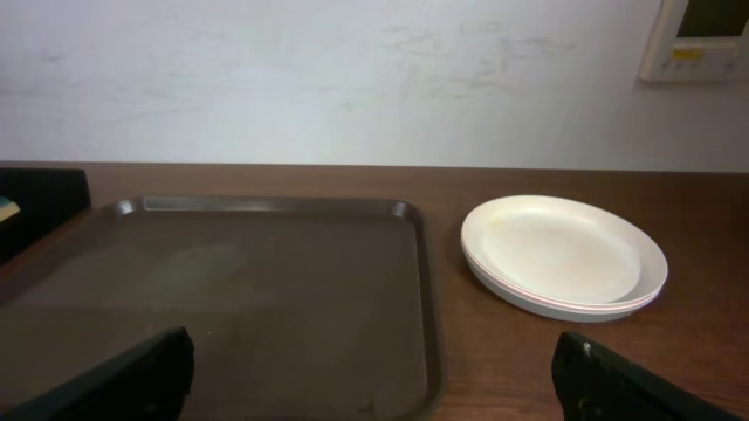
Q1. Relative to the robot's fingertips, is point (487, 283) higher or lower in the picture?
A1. Higher.

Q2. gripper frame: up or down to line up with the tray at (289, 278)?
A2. Down.

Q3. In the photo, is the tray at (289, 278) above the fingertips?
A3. Yes.

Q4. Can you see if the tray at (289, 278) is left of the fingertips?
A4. Yes.

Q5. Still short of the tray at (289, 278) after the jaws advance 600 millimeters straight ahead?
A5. No.

